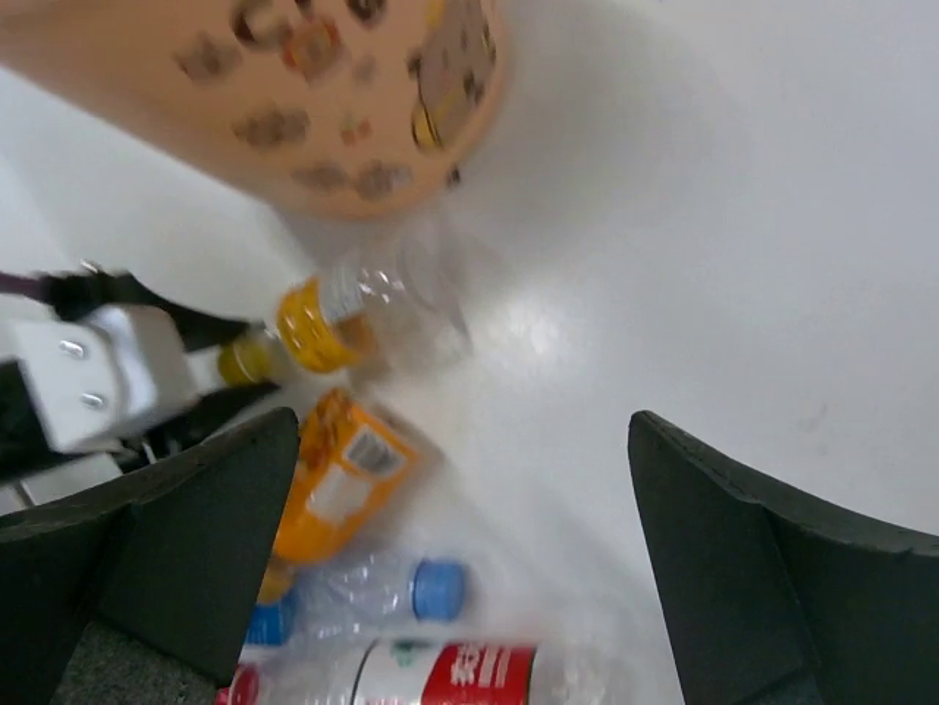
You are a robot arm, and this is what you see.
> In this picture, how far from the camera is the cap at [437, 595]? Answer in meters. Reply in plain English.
From where the picture was taken, the cap at [437, 595] is about 0.308 m away.
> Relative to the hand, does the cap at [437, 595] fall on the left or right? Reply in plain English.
Relative to my fingers, the cap at [437, 595] is on my left.
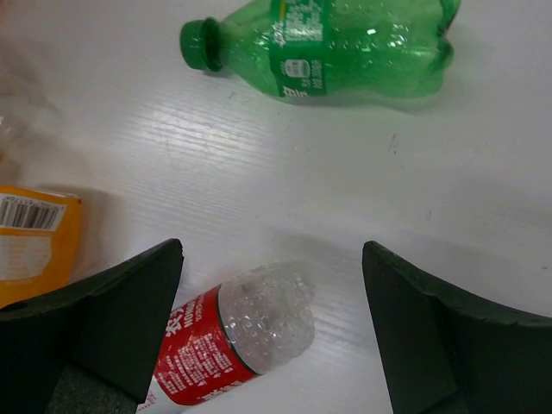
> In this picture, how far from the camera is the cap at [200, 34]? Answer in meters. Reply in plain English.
From where the picture was taken, the cap at [200, 34] is about 0.203 m away.
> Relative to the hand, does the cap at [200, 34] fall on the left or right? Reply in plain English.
Relative to my fingers, the cap at [200, 34] is on my left.
